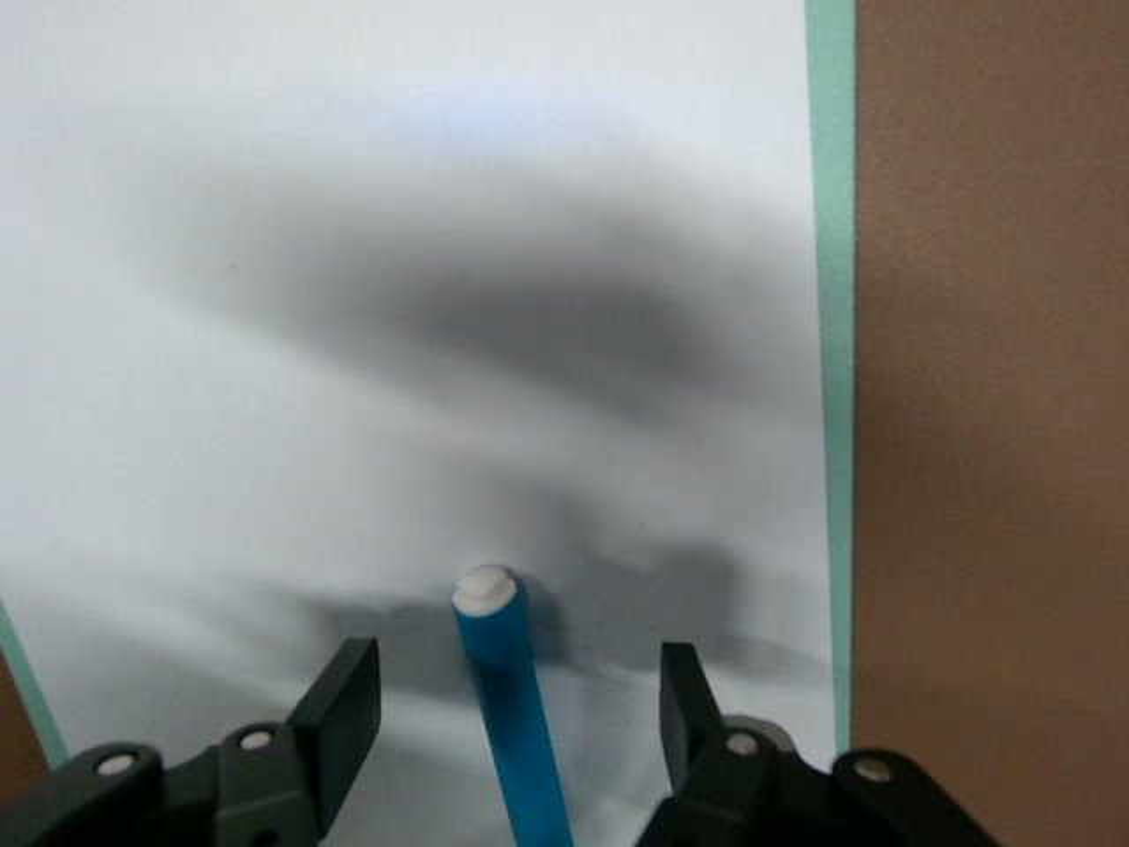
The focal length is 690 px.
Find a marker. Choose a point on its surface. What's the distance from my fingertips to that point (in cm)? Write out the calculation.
Where the fingertips would meet: pixel (523, 674), depth: about 16.4 cm
Marker: pixel (503, 662), depth: about 16.1 cm
Forward = object depth - fingertip depth = 16.1 - 16.4 = -0.3 cm
Right of the fingertips: about -0.5 cm
Down from the fingertips: about -0.4 cm
Total distance = sqrt(forward^2 + right^2 + down^2) = sqrt((-0.3)^2 + (-0.5)^2 + (-0.4)^2) = 0.7 cm
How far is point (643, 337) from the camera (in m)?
0.151
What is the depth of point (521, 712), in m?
0.166
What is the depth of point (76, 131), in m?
0.142
